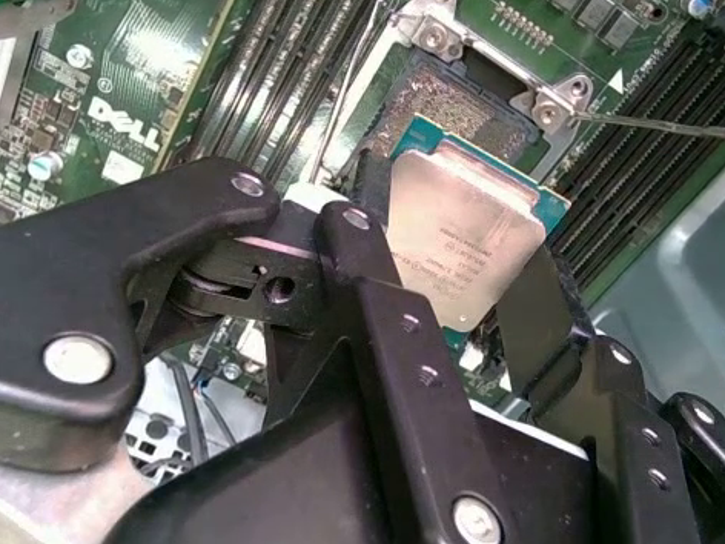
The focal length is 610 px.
Question: In this picture, how far from the camera is the cpu at pixel [467, 238]? Reply in plain English.
Answer: I'd say 5.8 in.

Question: Could you check which is nearer to the camera, the socket at pixel [467, 100] or the spot at pixel [398, 175]? Reply in plain English.
Answer: The spot at pixel [398, 175], I think.

Question: Report the depth value at the spot at pixel [658, 175]. Reply in plain English.
Answer: The depth is 8.4 in.

Question: Give the 3D distance separating the spot at pixel [621, 42] and the cpu at pixel [467, 238]. Reply in plain English.
Answer: That's roughly 3.7 in.

Question: Say the depth of the spot at pixel [621, 42]. Reply in plain English.
Answer: The camera is 7.4 in from the spot at pixel [621, 42].

Question: depth of the spot at pixel [114, 215]
Reply in plain English.
Answer: Looks like 3.3 in.

Question: What's the depth to the spot at pixel [329, 142]? Reply in plain English.
Answer: It's 8.6 in away.

